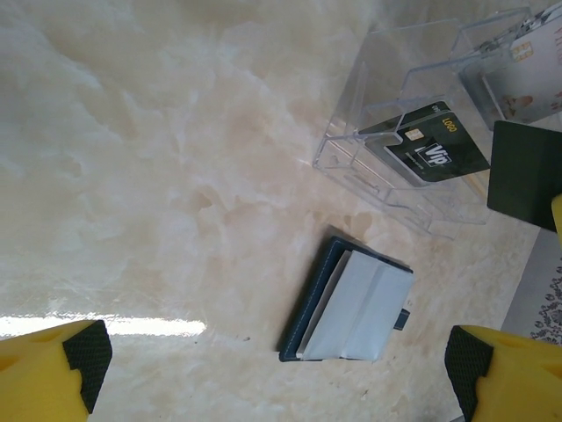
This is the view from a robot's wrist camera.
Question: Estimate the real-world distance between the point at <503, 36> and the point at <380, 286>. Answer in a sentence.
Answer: The actual distance between the point at <503, 36> and the point at <380, 286> is close to 215 millimetres.

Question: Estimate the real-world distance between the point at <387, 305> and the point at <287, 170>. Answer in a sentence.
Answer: The actual distance between the point at <387, 305> and the point at <287, 170> is close to 188 millimetres.

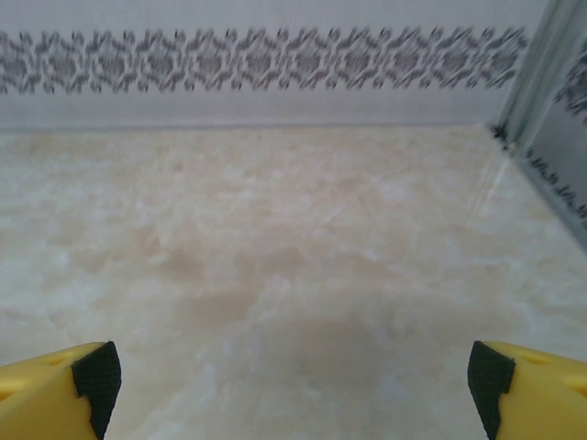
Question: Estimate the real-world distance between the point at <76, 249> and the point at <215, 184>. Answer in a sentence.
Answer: The actual distance between the point at <76, 249> and the point at <215, 184> is close to 140 millimetres.

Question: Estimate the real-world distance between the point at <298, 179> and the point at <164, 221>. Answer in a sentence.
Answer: The actual distance between the point at <298, 179> and the point at <164, 221> is close to 140 millimetres.

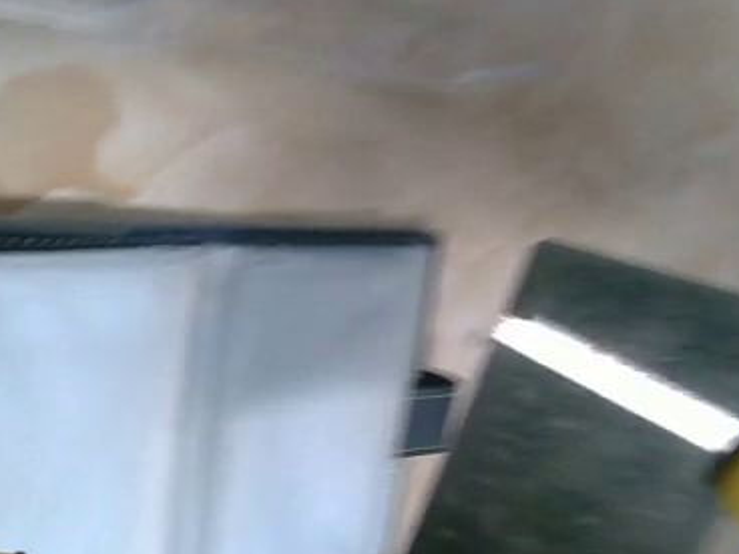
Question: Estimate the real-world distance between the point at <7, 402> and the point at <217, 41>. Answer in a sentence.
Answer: The actual distance between the point at <7, 402> and the point at <217, 41> is close to 86 millimetres.

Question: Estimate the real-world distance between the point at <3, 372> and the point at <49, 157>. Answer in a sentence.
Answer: The actual distance between the point at <3, 372> and the point at <49, 157> is close to 42 millimetres.

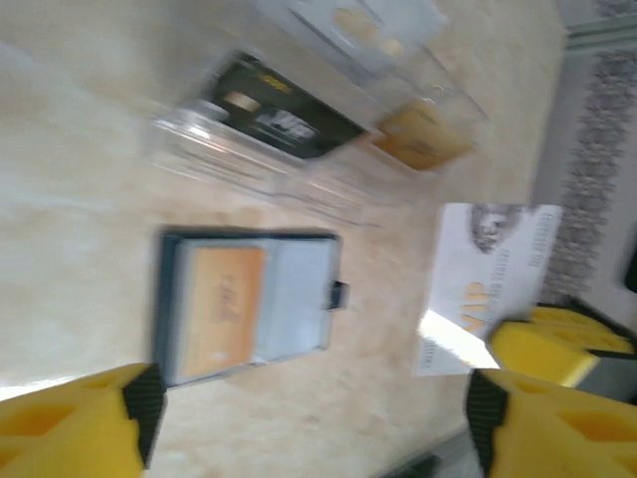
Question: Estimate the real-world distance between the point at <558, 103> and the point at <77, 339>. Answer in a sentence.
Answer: The actual distance between the point at <558, 103> and the point at <77, 339> is close to 855 millimetres.

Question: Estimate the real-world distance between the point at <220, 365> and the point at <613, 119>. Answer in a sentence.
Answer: The actual distance between the point at <220, 365> and the point at <613, 119> is close to 771 millimetres.

